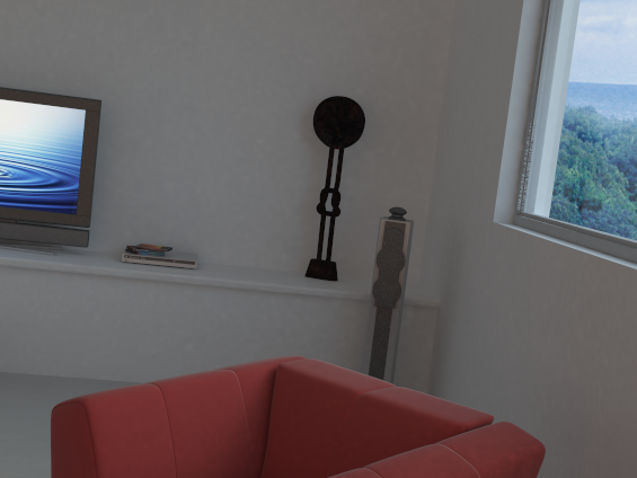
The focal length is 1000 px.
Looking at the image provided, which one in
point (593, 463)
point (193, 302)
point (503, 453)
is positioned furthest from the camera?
point (193, 302)

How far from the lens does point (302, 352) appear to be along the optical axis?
232 inches

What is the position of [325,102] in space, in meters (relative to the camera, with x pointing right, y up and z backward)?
(0.04, 0.84, -6.15)

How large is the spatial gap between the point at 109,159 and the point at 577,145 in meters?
3.08

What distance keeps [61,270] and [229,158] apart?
1285 mm

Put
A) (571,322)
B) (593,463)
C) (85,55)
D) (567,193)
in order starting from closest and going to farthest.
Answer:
(593,463)
(571,322)
(567,193)
(85,55)

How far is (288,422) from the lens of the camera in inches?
127

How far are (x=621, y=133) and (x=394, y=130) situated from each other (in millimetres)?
2667

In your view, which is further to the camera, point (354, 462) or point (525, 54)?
point (525, 54)

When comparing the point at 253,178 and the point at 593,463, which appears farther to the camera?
the point at 253,178

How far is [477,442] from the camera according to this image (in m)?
2.77

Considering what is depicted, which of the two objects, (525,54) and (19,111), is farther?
(19,111)

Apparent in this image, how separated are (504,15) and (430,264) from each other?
1721 millimetres

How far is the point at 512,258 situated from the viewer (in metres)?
4.62

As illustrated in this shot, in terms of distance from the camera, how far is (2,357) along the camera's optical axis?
5.70 m

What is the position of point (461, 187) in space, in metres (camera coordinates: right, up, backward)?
(0.82, 0.29, -5.69)

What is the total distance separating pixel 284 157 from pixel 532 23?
200 centimetres

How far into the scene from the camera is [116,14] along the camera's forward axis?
20.2 ft

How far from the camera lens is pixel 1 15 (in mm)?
6081

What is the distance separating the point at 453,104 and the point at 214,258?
178 cm

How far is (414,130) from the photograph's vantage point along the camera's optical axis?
6.42 m

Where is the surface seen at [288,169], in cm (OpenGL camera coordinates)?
(-19, 44, -636)

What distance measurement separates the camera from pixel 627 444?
3.20 meters
